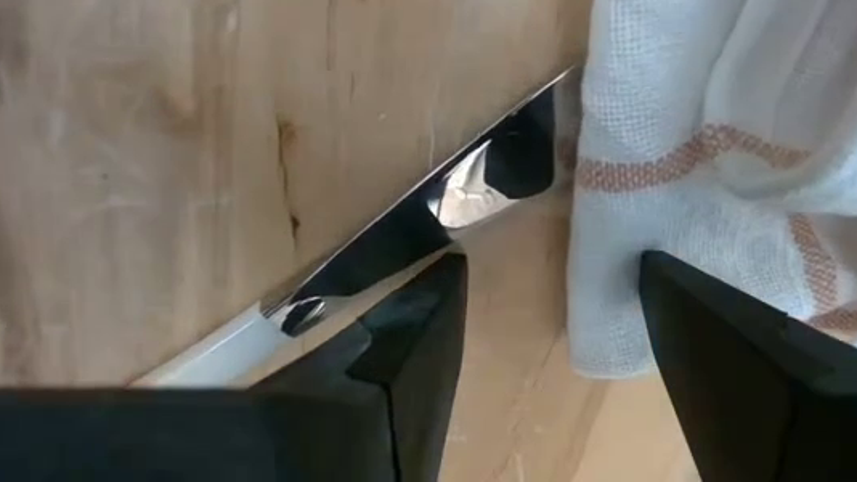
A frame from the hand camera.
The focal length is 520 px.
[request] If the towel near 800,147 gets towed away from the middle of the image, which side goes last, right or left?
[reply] left
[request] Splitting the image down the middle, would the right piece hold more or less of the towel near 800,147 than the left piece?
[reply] more
